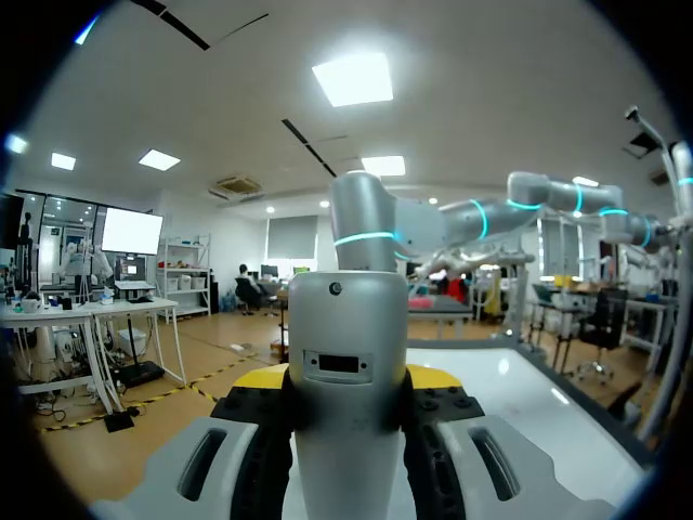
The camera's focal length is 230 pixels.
Between the spot at (257, 155) and the spot at (463, 124), the object deeper in the scene is the spot at (257, 155).
The spot at (276, 358) has a depth from the camera of 7.9 ft.
Between the spot at (355, 333) and the spot at (272, 319), the one more in the foreground is the spot at (355, 333).
When the spot at (185, 210) and the spot at (330, 346) are compared by distance to the camera, the closer is the spot at (330, 346).
The segment joining the spot at (185, 210) and the spot at (355, 333) has a length of 17.4 ft.
The vector from the spot at (276, 358) to the spot at (257, 155) has a length of 8.9 ft.
The real-world distance between the spot at (463, 124) and the spot at (272, 319) is approximately 15.1 ft.
